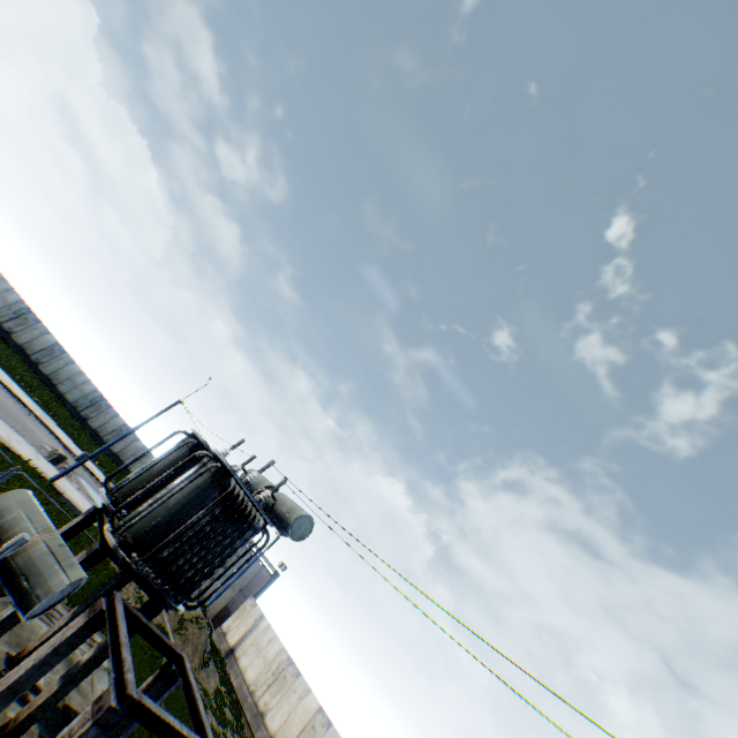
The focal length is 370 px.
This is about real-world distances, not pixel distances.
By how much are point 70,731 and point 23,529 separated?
9.02 feet

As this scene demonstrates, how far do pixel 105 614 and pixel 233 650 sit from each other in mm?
25739

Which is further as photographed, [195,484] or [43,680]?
[43,680]

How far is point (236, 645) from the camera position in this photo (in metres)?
26.7

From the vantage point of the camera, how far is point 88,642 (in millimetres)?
13055

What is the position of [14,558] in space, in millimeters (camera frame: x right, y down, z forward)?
(-5090, 2723, 5297)

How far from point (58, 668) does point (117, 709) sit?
361 inches

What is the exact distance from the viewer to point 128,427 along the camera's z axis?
43.3 metres

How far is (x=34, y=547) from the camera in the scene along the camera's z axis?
545 cm

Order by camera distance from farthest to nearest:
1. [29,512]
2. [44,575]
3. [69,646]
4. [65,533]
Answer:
[65,533] → [69,646] → [29,512] → [44,575]

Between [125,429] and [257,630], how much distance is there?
28.6 meters

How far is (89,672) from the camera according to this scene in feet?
27.9

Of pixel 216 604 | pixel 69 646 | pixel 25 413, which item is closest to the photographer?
pixel 69 646

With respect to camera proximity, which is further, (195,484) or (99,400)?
(99,400)

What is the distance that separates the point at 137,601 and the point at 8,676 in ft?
50.2

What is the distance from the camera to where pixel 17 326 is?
36.8 metres

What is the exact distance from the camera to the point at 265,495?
10.4 meters

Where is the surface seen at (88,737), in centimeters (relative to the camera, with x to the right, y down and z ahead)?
(-368, 482, 483)

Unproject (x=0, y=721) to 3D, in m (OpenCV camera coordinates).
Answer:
(-8.07, 7.72, 8.09)

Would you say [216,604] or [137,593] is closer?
[137,593]

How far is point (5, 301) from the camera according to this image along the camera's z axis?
3600 centimetres

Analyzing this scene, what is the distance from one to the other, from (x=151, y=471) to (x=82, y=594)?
28.2 feet

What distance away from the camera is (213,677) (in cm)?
2181
